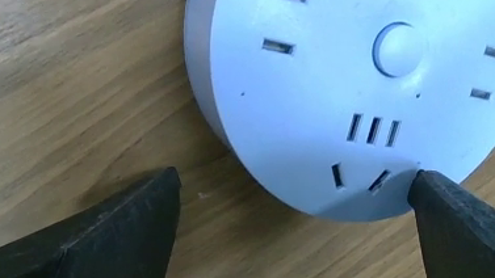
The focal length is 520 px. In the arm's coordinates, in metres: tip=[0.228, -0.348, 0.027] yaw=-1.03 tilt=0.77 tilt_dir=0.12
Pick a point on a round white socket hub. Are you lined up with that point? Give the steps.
Round white socket hub: pixel (365, 1)
Where the gripper would land if lowered straight down: (294, 179)
Offset right in the image ≈ 0.013 m
Offset up in the image ≈ 0.051 m
Image right, in the arm's axes = (cos(yaw), sin(yaw)) = (cos(-1.03), sin(-1.03)) = (0.515, -0.857)
Image up, in the arm's axes = (-sin(yaw), cos(yaw)) = (0.857, 0.515)
Move = offset right · image right + offset up · image up = 0.013 · (0.515, -0.857) + 0.051 · (0.857, 0.515) = (0.050, 0.015) m
New position = tip + move = (0.228, -0.348) + (0.050, 0.015) = (0.278, -0.333) m
Distance to move = √(0.050² + 0.015²) = 0.052 m
Lined up (within 0.02 m)? 0.052 ≥ 0.02, so no
